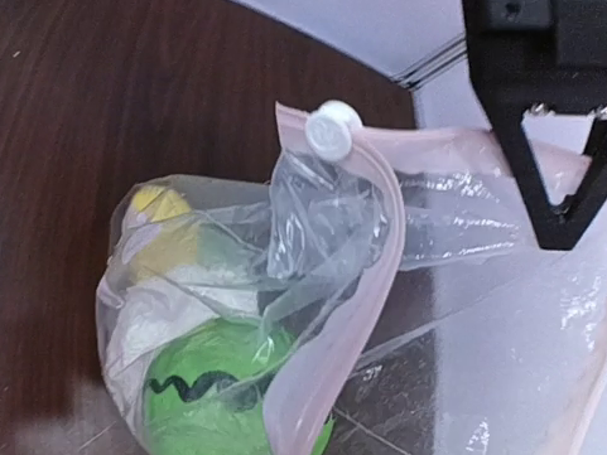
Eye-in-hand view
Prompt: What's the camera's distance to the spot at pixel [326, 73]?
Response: 612 mm

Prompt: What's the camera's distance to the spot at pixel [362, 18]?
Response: 646 mm

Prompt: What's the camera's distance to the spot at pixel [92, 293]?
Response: 344 mm

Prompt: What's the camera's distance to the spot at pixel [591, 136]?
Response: 118 mm

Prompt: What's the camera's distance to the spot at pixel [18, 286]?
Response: 305 mm

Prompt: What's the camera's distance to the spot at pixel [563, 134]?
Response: 523 mm

